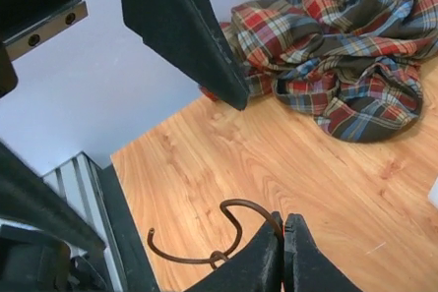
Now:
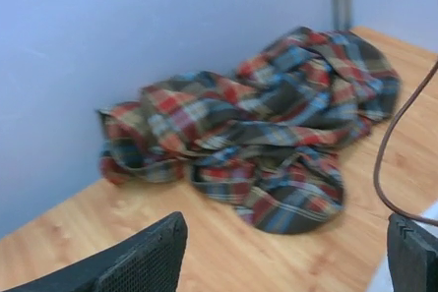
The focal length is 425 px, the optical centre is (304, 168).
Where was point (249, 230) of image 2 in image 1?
[327, 139]
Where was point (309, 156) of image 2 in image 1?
[387, 66]
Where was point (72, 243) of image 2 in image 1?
[178, 149]
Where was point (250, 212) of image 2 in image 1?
[328, 122]
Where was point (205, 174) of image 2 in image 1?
[288, 87]
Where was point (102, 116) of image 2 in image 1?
hidden
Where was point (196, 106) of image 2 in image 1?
[278, 21]
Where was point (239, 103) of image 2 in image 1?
[322, 18]
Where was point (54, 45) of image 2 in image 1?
out of view
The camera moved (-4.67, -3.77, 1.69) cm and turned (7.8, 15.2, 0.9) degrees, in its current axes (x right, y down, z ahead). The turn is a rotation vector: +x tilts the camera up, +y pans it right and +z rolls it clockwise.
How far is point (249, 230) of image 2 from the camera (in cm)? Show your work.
In image 1: (327, 139)
Lens distortion: small
Corrected for the turn = (327, 139) rotated by (-7.8, -15.2, -0.9) degrees = (213, 198)
Shift in x = 213 − 249 = -36 px
Pixels from centre = 213 − 304 = -91 px
Depth = (focal length × move right − pixels from centre × move ahead) / shift = (425 × (-4.67) − (-91) × 1.69) / (-36) = (-1984.75 − (-153.79)) / (-36) = -1830.96 / (-36) = 50.9 cm
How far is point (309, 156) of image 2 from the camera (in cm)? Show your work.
In image 1: (387, 66)
Lens distortion: small
Corrected for the turn = (387, 66) rotated by (-7.8, -15.2, -0.9) degrees = (271, 127)
Shift in x = 271 − 309 = -38 px
Pixels from centre = 271 − 304 = -33 px
Depth = (focal length × move right − pixels from centre × move ahead) / shift = (425 × (-4.67) − (-33) × 1.69) / (-38) = (-1984.75 − (-55.77)) / (-38) = -1928.98 / (-38) = 50.8 cm
